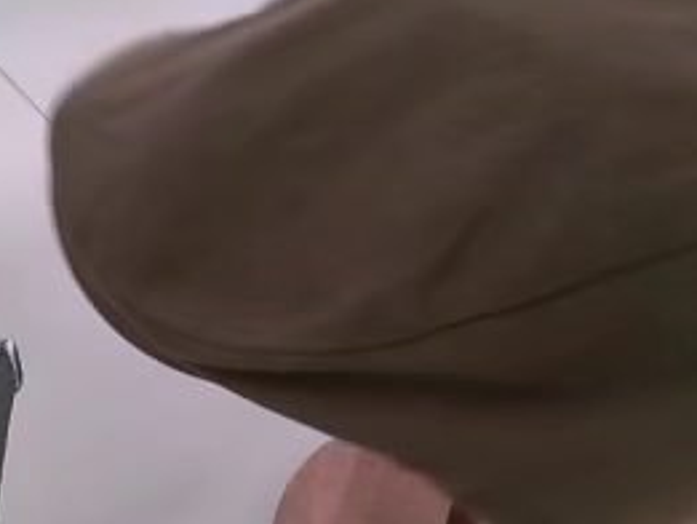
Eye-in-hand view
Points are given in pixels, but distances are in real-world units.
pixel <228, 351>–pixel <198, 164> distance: 44 mm
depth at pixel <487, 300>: 206 mm
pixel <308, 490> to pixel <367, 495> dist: 24 mm
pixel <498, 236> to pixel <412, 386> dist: 38 mm
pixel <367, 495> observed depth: 426 mm
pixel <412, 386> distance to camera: 221 mm
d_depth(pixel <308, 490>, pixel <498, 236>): 221 mm
